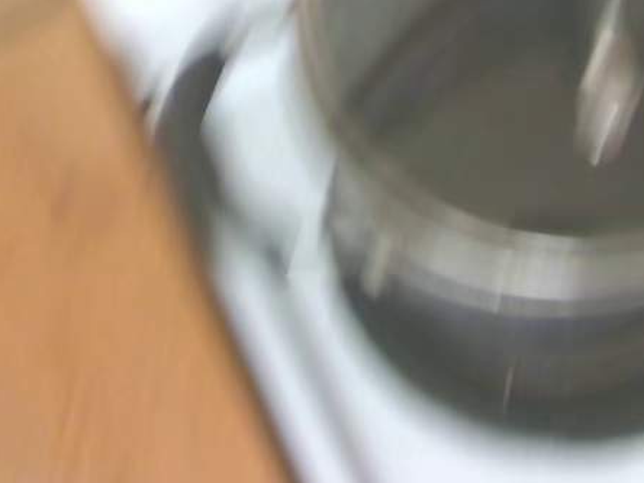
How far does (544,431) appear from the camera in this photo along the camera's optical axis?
0.312m

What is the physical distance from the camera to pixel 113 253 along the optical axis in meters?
0.350

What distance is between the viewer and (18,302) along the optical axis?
346 millimetres

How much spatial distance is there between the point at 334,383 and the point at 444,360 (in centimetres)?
4.2

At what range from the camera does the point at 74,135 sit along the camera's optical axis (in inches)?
14.53

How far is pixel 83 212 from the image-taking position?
35.6 cm

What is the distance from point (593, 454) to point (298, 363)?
4.41 inches

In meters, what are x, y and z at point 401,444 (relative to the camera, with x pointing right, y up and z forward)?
(0.029, -0.074, 0.317)

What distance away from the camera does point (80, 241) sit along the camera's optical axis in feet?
1.156

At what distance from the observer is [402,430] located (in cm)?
31.8

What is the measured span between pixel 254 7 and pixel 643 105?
0.167 m

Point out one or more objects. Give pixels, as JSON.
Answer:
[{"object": "pot", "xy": [550, 251]}]

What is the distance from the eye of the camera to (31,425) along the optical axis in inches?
12.99

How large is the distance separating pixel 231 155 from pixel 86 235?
0.219ft

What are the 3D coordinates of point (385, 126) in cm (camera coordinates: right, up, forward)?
(2.5, 4.6, 34.7)
